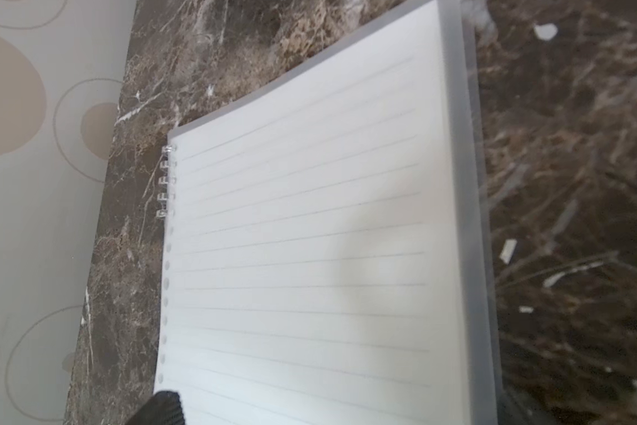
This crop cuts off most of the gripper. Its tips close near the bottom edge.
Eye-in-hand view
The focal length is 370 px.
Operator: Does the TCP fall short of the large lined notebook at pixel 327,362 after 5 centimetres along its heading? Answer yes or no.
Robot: no
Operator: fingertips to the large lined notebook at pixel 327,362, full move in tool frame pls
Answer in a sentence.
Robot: Shift 0.3 centimetres to the left, 2.2 centimetres down and 3.4 centimetres forward.
